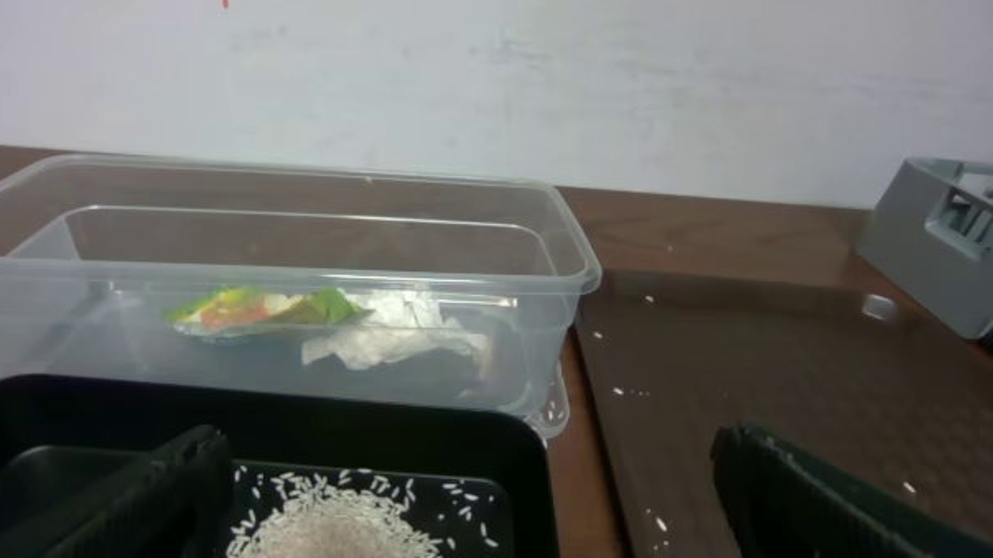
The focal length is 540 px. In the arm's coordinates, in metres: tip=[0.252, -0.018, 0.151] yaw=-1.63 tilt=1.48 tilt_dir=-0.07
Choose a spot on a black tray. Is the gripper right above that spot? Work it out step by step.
Black tray: at (40, 433)
Where the gripper would land: below the image
Gap right in the image ≈ -0.197 m
Gap up in the image ≈ 0.119 m
Image right, in the arm's axes = (cos(yaw), sin(yaw)) = (cos(-1.63), sin(-1.63)) = (-0.059, -0.998)
Image up, in the arm's axes = (-sin(yaw), cos(yaw)) = (0.998, -0.059)
Move = gap right · image right + gap up · image up = -0.197 · (-0.059, -0.998) + 0.119 · (0.998, -0.059) = (0.130, 0.190) m
Target = tip + move = (0.252, -0.018) + (0.130, 0.190) = (0.382, 0.172) m
Distance to move = √(0.130² + 0.190²) = 0.230 m
Lined up (within 0.02 m)? 0.230 ≥ 0.02, so no
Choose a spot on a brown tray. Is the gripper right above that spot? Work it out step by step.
Brown tray: at (822, 362)
Where the gripper would land: below the image
Gap right in the image ≈ 0.282 m
Gap up in the image ≈ 0.232 m
Image right, in the arm's axes = (cos(yaw), sin(yaw)) = (cos(-1.63), sin(-1.63)) = (-0.059, -0.998)
Image up, in the arm's axes = (-sin(yaw), cos(yaw)) = (0.998, -0.059)
Move = gap right · image right + gap up · image up = 0.282 · (-0.059, -0.998) + 0.232 · (0.998, -0.059) = (0.215, -0.295) m
Target = tip + move = (0.252, -0.018) + (0.215, -0.295) = (0.467, -0.313) m
Distance to move = √(0.215² + (-0.295)²) = 0.365 m
Lined up (within 0.02 m)? 0.365 ≥ 0.02, so no
